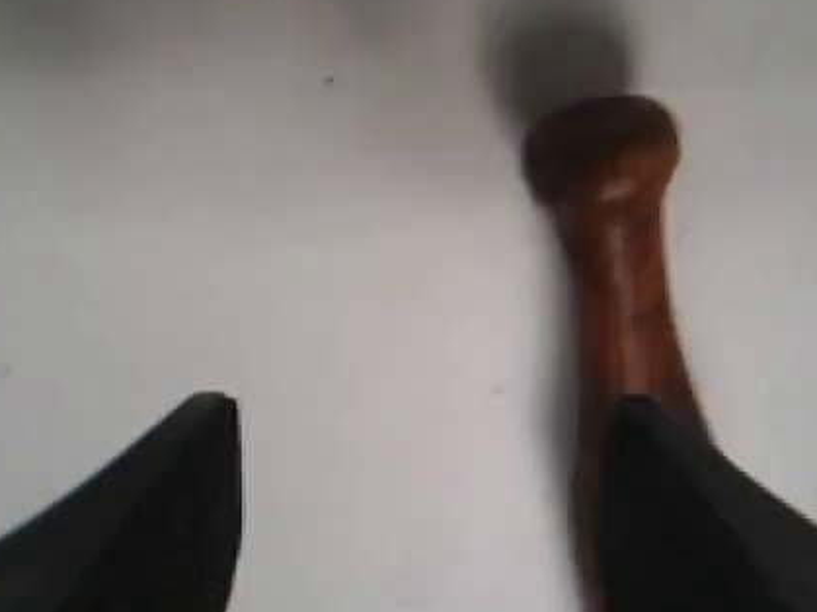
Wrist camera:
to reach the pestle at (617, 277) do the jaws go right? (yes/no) yes
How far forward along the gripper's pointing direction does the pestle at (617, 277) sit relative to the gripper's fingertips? 4.5 cm
